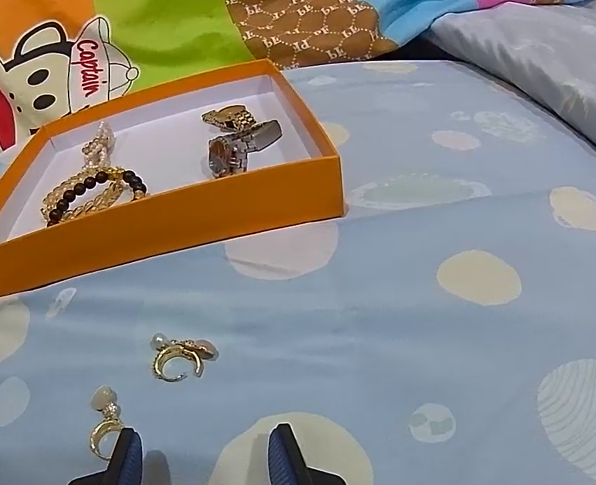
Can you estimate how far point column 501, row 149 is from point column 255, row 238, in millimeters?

about 163 millimeters

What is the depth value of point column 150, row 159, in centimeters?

about 29.0 centimeters

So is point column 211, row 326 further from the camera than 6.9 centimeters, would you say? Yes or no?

yes

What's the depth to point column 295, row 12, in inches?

about 17.5 inches

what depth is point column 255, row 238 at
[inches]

about 7.7 inches

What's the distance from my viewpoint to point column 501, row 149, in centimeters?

about 24.3 centimeters

